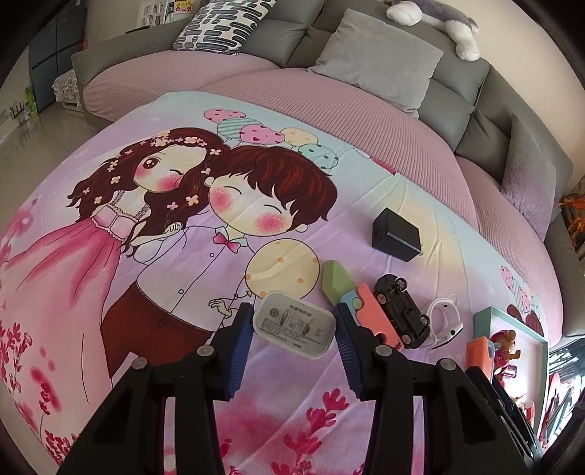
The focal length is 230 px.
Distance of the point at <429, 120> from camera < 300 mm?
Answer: nope
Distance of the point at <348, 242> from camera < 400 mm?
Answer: yep
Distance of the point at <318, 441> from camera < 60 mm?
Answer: nope
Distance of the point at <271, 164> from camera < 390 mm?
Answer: yep
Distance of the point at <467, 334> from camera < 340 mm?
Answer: yep
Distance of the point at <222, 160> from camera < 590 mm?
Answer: yep
